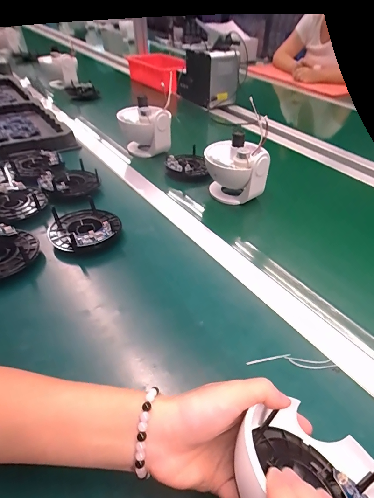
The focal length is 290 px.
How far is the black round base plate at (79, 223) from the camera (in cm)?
43.6
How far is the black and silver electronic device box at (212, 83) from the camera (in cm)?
99.7
